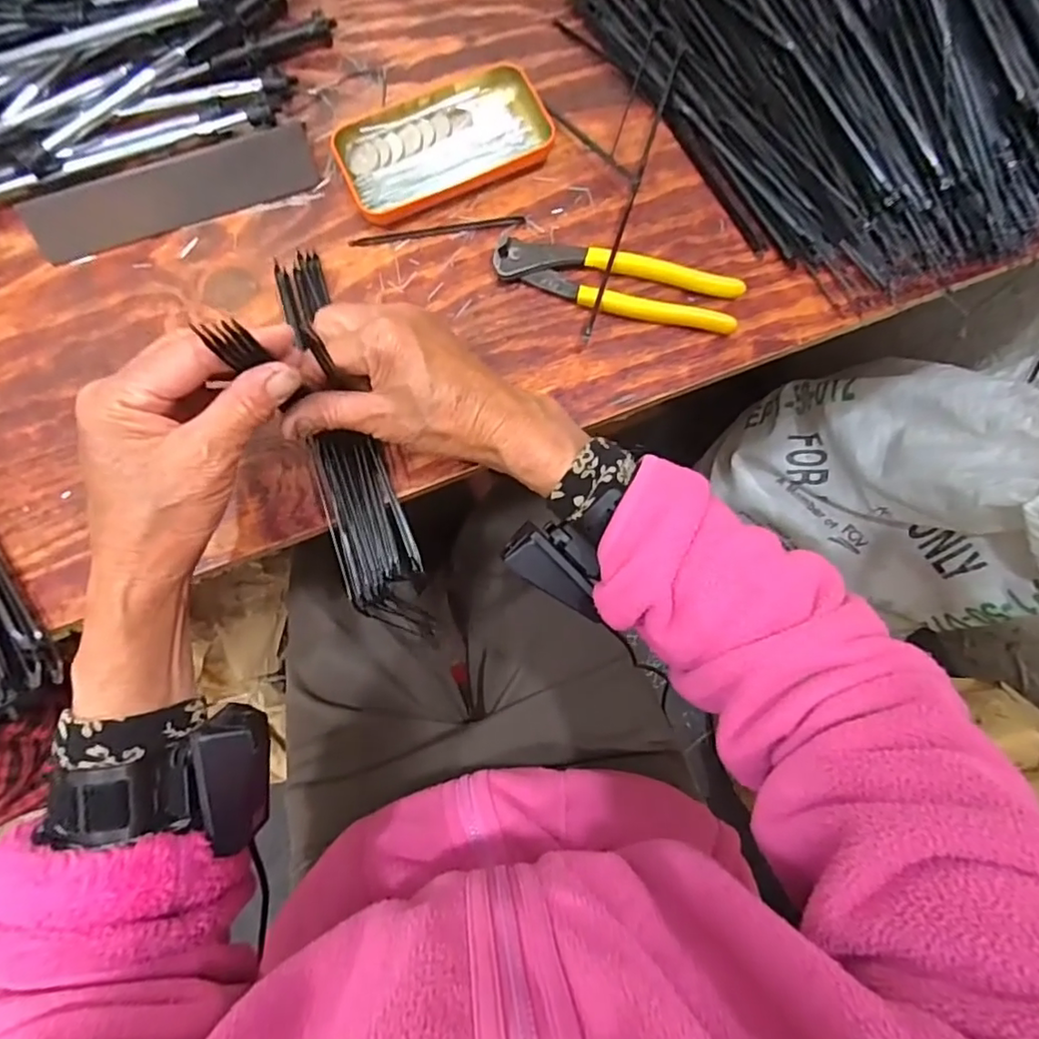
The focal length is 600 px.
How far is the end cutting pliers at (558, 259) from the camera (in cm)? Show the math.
Edge pixels: (492, 265), (737, 321)
Physical size parallel to the image plane ~ 16.8 cm
Apparent size = sqrt((737 - 492)**2 + (321 - 265)**2) = 251 px
Depth = focal length * physical size / apparent size = 600 * 16.8 / 251 = 40.2 cm
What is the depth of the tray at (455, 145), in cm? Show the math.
Edge pixels: (345, 181), (543, 103)
Physical size parallel to the image plane ~ 14.8 cm
Apparent size = sqrt((543 - 345)**2 + (181 - 103)**2) = 213 px
Depth = focal length * physical size / apparent size = 600 * 14.8 / 213 = 41.7 cm
